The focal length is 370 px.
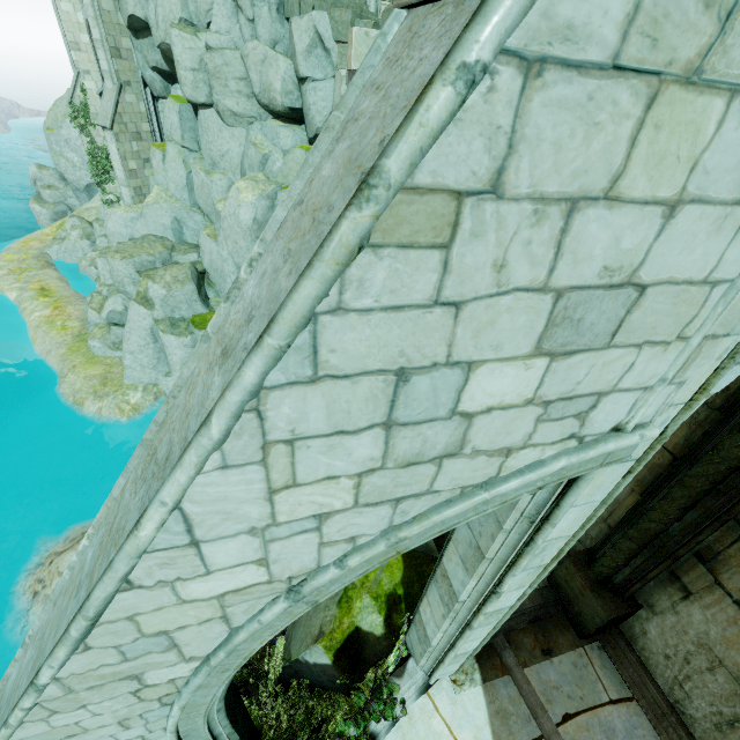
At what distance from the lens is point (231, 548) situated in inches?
70.8

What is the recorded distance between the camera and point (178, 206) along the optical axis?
19016 mm

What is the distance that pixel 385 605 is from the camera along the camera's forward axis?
6398 millimetres

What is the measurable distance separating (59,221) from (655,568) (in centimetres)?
3994

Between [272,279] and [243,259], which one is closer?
[272,279]

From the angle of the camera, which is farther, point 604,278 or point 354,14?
point 354,14

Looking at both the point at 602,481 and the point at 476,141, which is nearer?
the point at 476,141

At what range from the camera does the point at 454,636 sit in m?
4.55

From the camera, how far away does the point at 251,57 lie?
47.2 ft

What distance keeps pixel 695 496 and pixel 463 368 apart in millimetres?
5021

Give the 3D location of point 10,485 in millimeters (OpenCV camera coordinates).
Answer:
(-12728, 4079, 13117)

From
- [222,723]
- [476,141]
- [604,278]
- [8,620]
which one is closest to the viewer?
[476,141]

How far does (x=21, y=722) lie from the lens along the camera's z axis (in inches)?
93.7

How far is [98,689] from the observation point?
94.7 inches

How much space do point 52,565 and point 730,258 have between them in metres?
15.0

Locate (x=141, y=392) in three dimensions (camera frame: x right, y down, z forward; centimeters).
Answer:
(-1015, 100, 1645)

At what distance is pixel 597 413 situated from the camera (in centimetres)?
196

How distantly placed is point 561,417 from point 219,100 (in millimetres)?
19492

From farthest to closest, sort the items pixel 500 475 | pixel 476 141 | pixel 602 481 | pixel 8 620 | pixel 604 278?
pixel 8 620, pixel 602 481, pixel 500 475, pixel 604 278, pixel 476 141

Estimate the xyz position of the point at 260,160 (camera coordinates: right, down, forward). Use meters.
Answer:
(-4.73, -9.08, 16.02)

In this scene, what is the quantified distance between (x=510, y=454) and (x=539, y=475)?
0.25 metres

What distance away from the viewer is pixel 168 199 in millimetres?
18812

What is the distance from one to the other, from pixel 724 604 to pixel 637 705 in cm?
240
